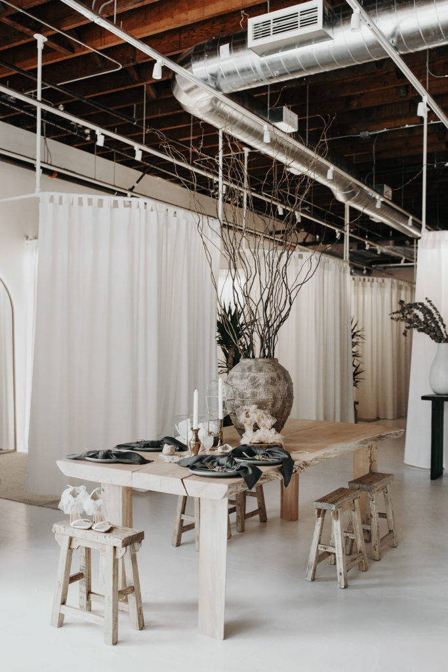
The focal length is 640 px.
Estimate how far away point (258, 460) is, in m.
3.01
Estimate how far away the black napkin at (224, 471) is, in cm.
282.0
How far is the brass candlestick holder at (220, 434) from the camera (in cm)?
336.1
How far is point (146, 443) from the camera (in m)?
3.35
